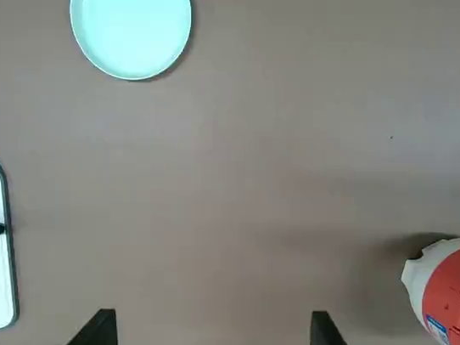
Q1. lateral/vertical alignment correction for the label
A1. Just 292 mm to the right and 159 mm down.

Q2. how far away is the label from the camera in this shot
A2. Close to 460 mm.

